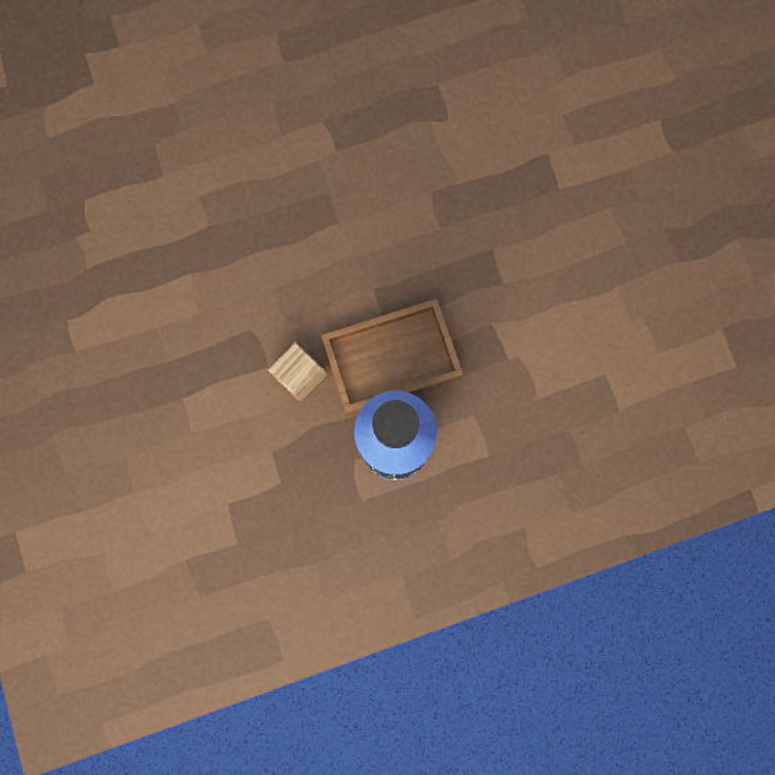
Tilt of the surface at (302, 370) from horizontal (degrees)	0
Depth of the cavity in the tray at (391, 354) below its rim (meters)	0.012
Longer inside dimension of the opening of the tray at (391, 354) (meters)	0.092
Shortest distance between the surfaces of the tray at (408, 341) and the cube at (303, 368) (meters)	0.006
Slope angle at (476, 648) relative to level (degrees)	0
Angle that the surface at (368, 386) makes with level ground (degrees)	0
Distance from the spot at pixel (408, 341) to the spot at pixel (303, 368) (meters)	0.095
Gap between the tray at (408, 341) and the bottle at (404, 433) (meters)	0.008
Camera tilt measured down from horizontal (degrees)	80
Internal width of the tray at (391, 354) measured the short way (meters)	0.059
